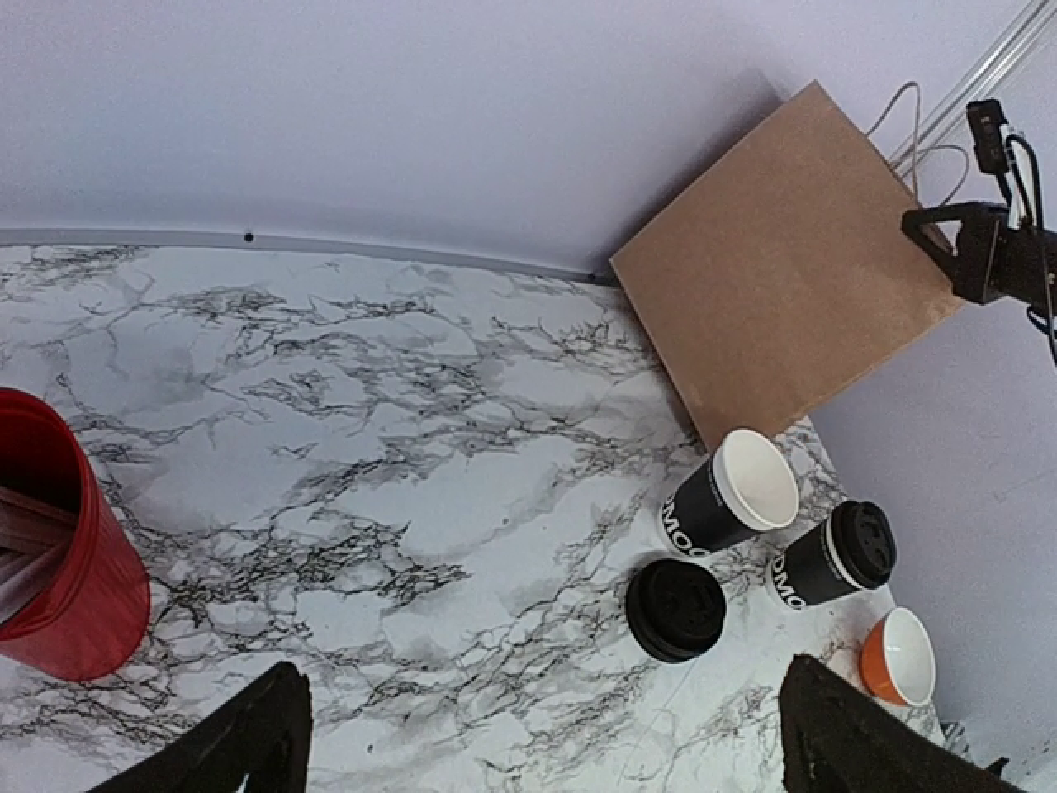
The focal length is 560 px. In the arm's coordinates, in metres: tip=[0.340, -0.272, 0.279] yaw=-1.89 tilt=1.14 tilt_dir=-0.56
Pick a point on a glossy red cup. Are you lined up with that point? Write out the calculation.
Glossy red cup: at (83, 626)
Where the gripper would land if lowered vertically: (341, 737)
Error right in the picture ≈ -0.140 m
Error up in the picture ≈ 0.017 m
Picture right, in the arm's axes = (cos(yaw), sin(yaw)) = (cos(-1.89), sin(-1.89)) = (-0.314, -0.949)
Picture up, in the arm's axes = (-sin(yaw), cos(yaw)) = (0.949, -0.314)
Move = error right · picture right + error up · picture up = -0.140 · (-0.314, -0.949) + 0.017 · (0.949, -0.314) = (0.060, 0.128) m
New position = tip + move = (0.340, -0.272) + (0.060, 0.128) = (0.400, -0.144) m
Length of the move = √(0.060² + 0.128²) = 0.141 m
Lined up (within 0.02 m)? 0.141 ≥ 0.02, so no
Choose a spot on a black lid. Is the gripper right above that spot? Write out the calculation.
Black lid: at (677, 607)
Where the gripper would land if lowered vertically: (341, 737)
Error right in the picture ≈ 0.242 m
Error up in the picture ≈ 0.112 m
Picture right, in the arm's axes = (cos(yaw), sin(yaw)) = (cos(-1.89), sin(-1.89)) = (-0.314, -0.949)
Picture up, in the arm's axes = (-sin(yaw), cos(yaw)) = (0.949, -0.314)
Move = error right · picture right + error up · picture up = 0.242 · (-0.314, -0.949) + 0.112 · (0.949, -0.314) = (0.030, -0.265) m
New position = tip + move = (0.340, -0.272) + (0.030, -0.265) = (0.370, -0.537) m
Length of the move = √(0.030² + (-0.265)²) = 0.267 m
Lined up (within 0.02 m)? 0.267 ≥ 0.02, so no
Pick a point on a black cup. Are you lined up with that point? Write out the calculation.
Black cup: at (846, 554)
Where the gripper would land if lowered vertically: (341, 737)
Error right in the picture ≈ 0.380 m
Error up in the picture ≈ 0.143 m
Picture right, in the arm's axes = (cos(yaw), sin(yaw)) = (cos(-1.89), sin(-1.89)) = (-0.314, -0.949)
Picture up, in the arm's axes = (-sin(yaw), cos(yaw)) = (0.949, -0.314)
Move = error right · picture right + error up · picture up = 0.380 · (-0.314, -0.949) + 0.143 · (0.949, -0.314) = (0.016, -0.406) m
New position = tip + move = (0.340, -0.272) + (0.016, -0.406) = (0.356, -0.678) m
Length of the move = √(0.016² + (-0.406)²) = 0.406 m
Lined up (within 0.02 m)? 0.406 ≥ 0.02, so no
